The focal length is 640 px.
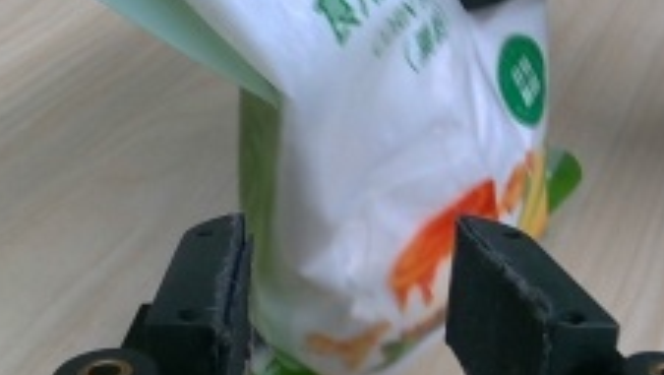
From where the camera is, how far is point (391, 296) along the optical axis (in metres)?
0.15

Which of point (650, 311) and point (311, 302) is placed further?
point (650, 311)

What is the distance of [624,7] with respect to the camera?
339 mm

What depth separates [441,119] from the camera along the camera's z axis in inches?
5.75

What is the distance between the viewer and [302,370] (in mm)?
162

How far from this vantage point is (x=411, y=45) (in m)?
0.14

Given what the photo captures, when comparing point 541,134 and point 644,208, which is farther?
point 644,208

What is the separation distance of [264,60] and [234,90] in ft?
0.47

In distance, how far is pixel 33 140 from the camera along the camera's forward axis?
0.23 m

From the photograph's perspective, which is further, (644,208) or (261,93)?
(644,208)

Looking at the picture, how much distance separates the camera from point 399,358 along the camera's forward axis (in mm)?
158

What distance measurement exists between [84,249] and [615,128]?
217 mm

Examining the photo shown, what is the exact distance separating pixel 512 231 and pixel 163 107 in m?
0.18

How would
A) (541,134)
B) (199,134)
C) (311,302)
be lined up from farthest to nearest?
(199,134), (541,134), (311,302)

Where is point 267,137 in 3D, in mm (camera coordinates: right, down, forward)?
(-13, -10, 126)

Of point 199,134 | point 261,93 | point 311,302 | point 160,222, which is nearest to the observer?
point 261,93

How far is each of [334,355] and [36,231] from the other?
0.11 meters

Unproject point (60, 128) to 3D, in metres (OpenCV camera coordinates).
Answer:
(-0.099, -0.021, 0.230)

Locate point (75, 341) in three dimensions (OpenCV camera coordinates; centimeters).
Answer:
(-7.5, 4.5, 18.0)

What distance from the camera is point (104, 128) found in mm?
233

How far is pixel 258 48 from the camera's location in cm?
11.6

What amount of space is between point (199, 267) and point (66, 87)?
0.19 meters
